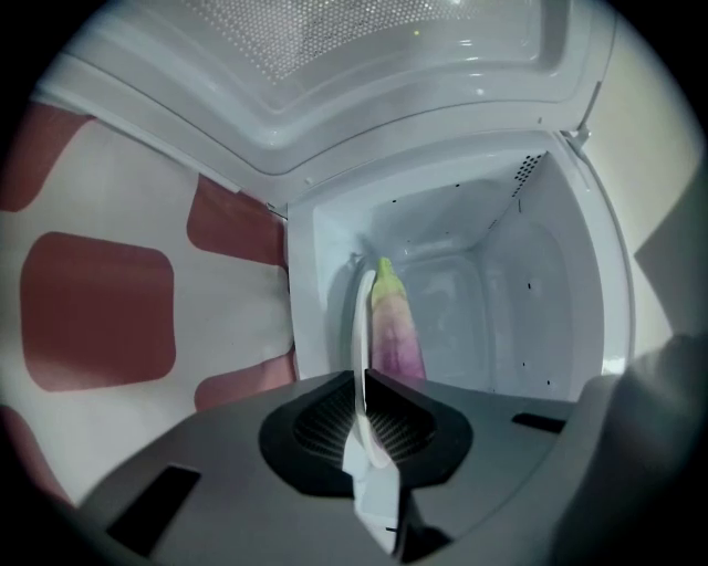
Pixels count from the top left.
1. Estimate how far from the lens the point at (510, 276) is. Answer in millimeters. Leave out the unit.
175
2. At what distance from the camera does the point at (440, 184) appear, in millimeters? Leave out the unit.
102
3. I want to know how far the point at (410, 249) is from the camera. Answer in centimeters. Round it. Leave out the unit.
29
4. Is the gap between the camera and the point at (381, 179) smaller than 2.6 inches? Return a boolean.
false
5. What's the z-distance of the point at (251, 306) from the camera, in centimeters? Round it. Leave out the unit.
11
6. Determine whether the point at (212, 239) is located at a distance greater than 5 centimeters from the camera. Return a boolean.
true
